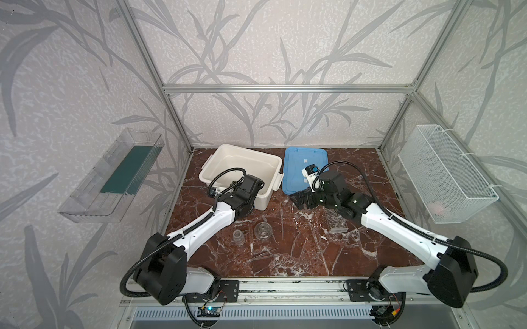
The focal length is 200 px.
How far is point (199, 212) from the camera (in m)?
0.965
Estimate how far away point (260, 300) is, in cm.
74.2
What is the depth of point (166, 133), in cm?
104.1
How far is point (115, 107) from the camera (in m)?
0.717
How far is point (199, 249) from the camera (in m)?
0.859
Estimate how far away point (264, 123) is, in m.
1.156
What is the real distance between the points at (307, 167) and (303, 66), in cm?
49.8
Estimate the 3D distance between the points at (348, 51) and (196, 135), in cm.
91.3
